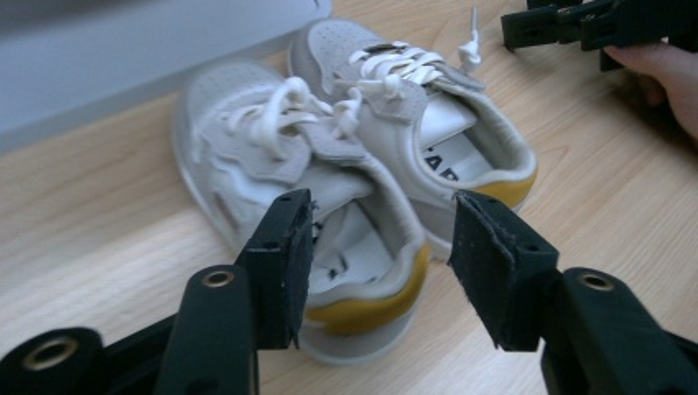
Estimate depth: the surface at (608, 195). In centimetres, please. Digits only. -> 23.2
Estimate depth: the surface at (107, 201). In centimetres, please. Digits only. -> 17.5
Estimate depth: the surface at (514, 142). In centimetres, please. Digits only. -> 17.7
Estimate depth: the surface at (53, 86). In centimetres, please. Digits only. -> 18.9
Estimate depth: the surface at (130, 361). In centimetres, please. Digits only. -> 6.1
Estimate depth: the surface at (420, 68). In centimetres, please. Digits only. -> 16.8
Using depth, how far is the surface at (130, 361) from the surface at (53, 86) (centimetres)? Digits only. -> 19.6
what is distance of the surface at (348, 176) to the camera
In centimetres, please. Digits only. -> 12.3
